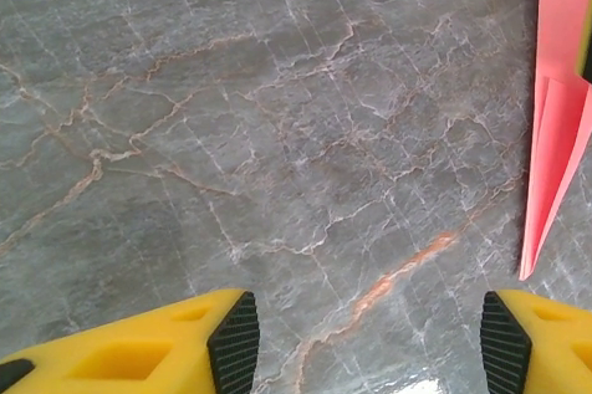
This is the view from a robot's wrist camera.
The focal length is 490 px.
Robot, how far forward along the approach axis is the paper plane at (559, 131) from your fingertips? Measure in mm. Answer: 146 millimetres
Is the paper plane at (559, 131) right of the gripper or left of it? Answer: Right
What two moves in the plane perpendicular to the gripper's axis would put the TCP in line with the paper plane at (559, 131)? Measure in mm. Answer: Right: 92 millimetres; down: 31 millimetres
